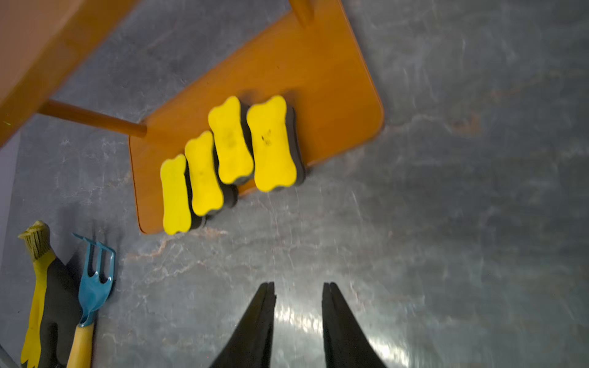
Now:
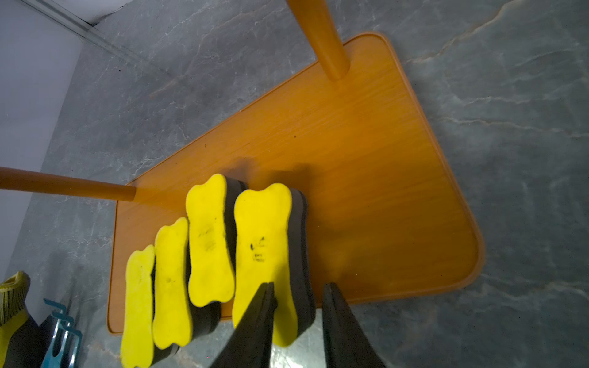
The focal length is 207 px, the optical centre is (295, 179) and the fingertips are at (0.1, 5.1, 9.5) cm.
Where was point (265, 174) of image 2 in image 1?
[259, 97]
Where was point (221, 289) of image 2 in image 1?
[244, 168]
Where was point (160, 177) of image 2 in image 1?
[168, 114]
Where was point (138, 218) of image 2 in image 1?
[153, 148]
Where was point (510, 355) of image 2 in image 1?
[395, 155]
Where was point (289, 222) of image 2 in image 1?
[286, 117]
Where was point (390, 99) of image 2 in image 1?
[339, 35]
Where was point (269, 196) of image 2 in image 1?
[271, 105]
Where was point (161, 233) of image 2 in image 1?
[189, 145]
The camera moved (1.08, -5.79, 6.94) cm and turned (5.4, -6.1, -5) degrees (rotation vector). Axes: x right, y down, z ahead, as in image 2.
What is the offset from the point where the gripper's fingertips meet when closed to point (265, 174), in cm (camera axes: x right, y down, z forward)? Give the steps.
Same point in image 1: (259, 97)
Lens distortion: small, but non-square pixels can throw off triangulation
Depth by eye: about 14.3 cm
Right of the camera = (x - centre x) * depth / focal length = (265 - 295) * 14.3 / 207 = -2.1 cm
Down from the camera = (y - centre y) * depth / focal length = (174 - 179) * 14.3 / 207 = -0.3 cm
From the fingertips = (right, down, depth) - fingertips = (-2.1, -0.3, 14.3) - (0.1, 5.1, 9.5) = (-2.2, -5.4, 4.8) cm
Would the fingertips close on that exact spot? no
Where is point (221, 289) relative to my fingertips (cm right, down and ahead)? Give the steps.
Same point in image 1: (244, 168)
Lens distortion: small
Without the rotation = (244, 168) rotated by (-5.4, 6.1, 5) degrees = (267, 184)
Parallax in y = 184 - 289 = -105 px
Pixels from centre = 184 - 179 = 5 px
Depth = (focal length * move down - pixels from centre * move ahead) / parallax = (207 * (-5.79) - 5 * 6.94) / (-105) = (-1198.53 - 34.7) / (-105) = -1233.23 / (-105) = 11.7 cm
Right of the camera: about -4.2 cm
Down from the camera: about 5.8 cm
From the fingertips = (right, down, depth) - fingertips = (-4.2, 5.8, 11.7) - (0.1, 5.1, 9.5) = (-4.3, 0.7, 2.2) cm
Would the fingertips close on that exact spot? no
